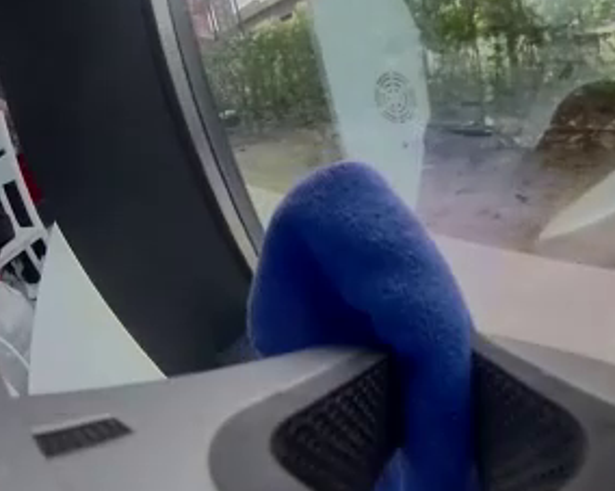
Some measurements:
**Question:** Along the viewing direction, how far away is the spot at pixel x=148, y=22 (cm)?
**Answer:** about 22.1 centimeters

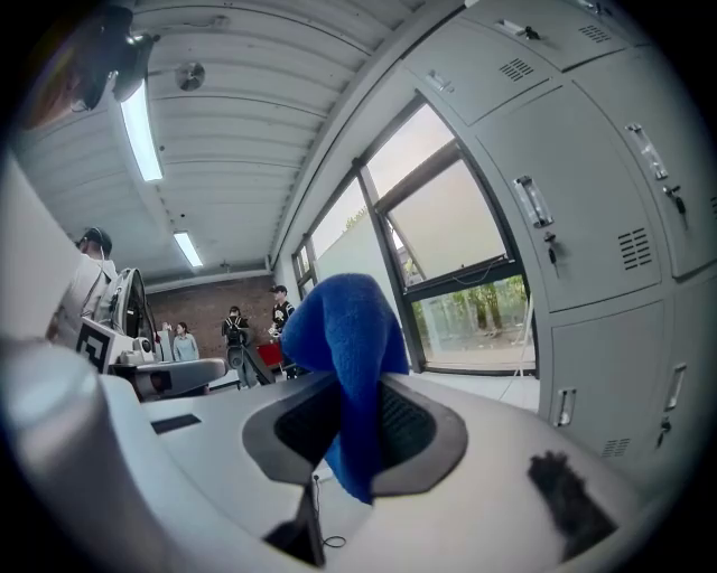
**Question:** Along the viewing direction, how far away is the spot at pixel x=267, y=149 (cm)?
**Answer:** about 142.0 centimeters

